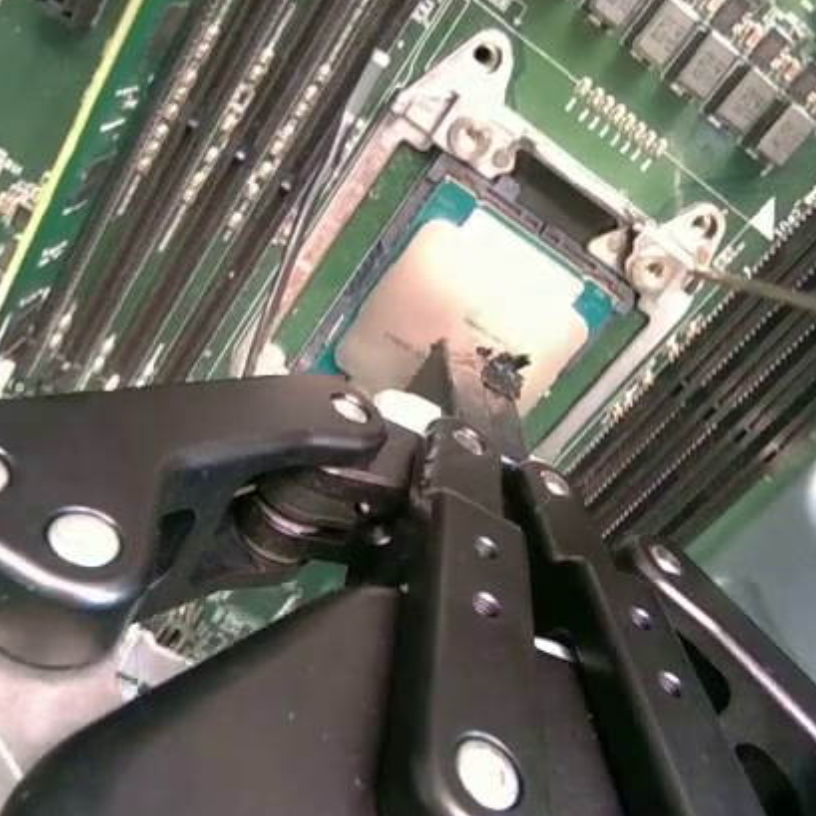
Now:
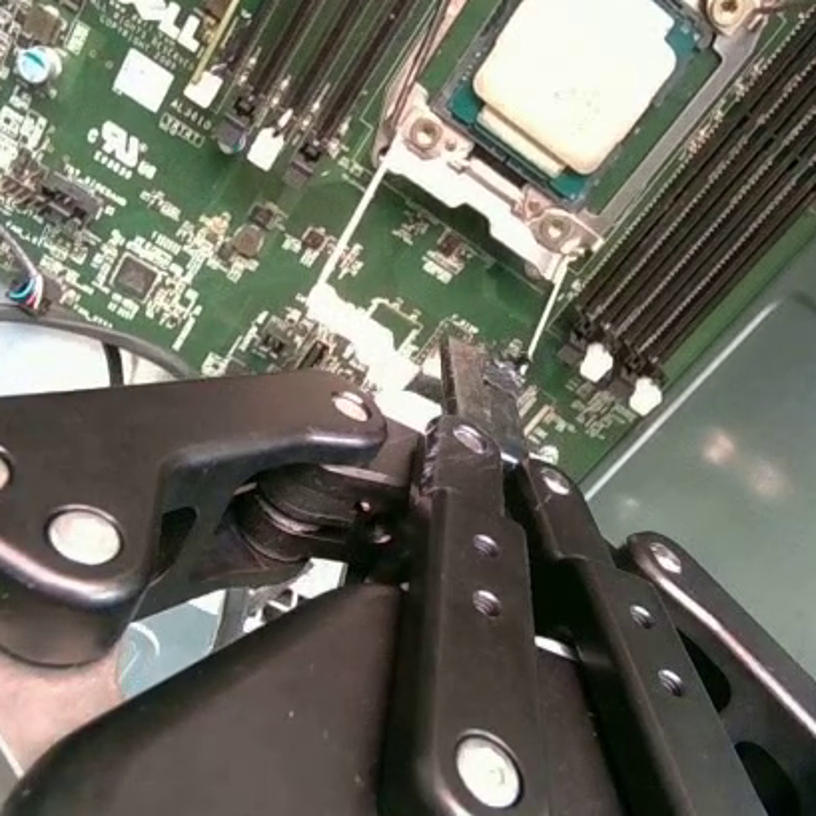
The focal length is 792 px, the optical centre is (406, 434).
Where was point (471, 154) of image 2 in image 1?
hidden
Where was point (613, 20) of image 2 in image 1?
[507, 287]
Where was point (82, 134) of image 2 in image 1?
out of view
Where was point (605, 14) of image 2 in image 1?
[496, 280]
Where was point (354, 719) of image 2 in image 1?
on the gripper
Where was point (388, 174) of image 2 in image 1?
hidden
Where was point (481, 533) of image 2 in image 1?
on the gripper
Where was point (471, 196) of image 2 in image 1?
hidden
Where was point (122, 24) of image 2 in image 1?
out of view
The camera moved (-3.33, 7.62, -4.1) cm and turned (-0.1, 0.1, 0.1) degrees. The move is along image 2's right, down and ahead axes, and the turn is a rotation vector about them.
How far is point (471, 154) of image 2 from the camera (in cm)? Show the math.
Same point in image 1: hidden, so can't triangulate
Depth by eye ≈ 22.0 cm
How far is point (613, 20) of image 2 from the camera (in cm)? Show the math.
Same point in image 1: (507, 287)
Lens distortion: small
Without the rotation = (507, 287) rotated by (0.1, -0.1, -0.1) degrees = (505, 285)
Parallax in y = 285 − 20 = 265 px
Pixels from centre = 285 − 434 = -149 px
Depth = (focal length × move down − pixels from centre × move ahead) ÷ parallax = (792 × 7.62 − (-149) × (-4.1)) ÷ 265 = (6035.04 − 610.9) ÷ 265 = 5424.14 ÷ 265 = 20.5 cm
